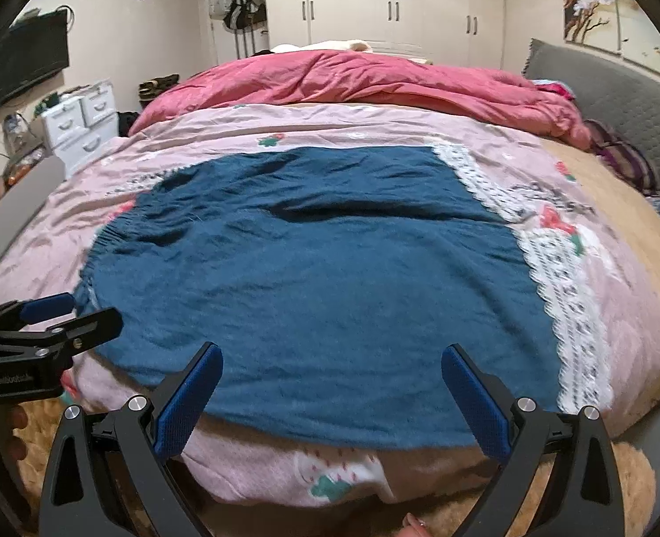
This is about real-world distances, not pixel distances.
I'd like to know the distance between point <123, 353> and point <526, 109>. 114.5cm
What's the range from the camera to point <443, 324>? 16.9cm
Need depth of point <526, 109> from the camera. 62.9cm
I'd like the distance from the camera to point <382, 287>. 19.1cm
Tell me how far into the scene point <123, 353> sits, measured from the camera. 14.9cm
What depth does the camera see point <383, 492> at? 13.5cm
Tell me whether point <336, 461> is closer to the camera than point <147, 222>. Reply YES or NO. YES
Between point <336, 461> and point <147, 222>, what's the distance? 29.8cm
